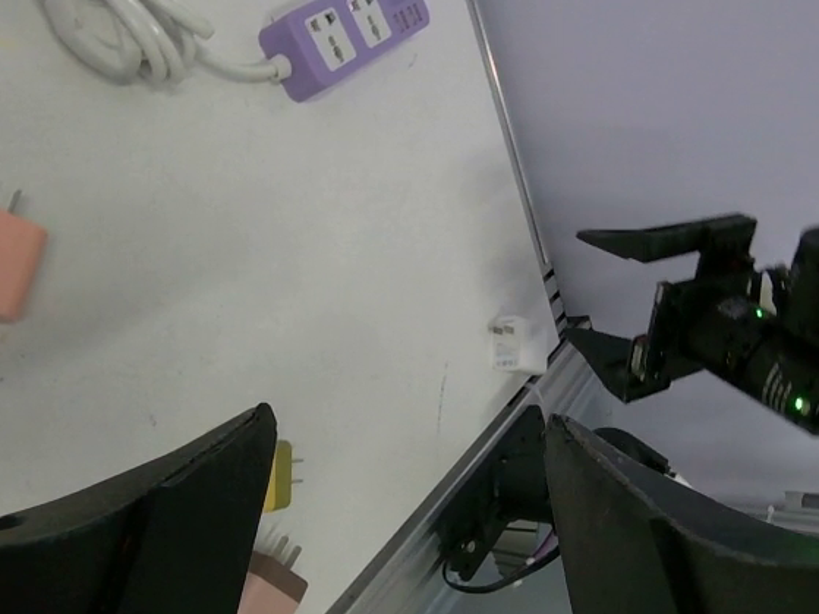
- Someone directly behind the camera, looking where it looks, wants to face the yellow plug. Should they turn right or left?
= left
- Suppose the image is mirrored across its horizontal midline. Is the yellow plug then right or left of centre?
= left
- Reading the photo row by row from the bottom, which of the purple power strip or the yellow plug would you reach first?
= the yellow plug
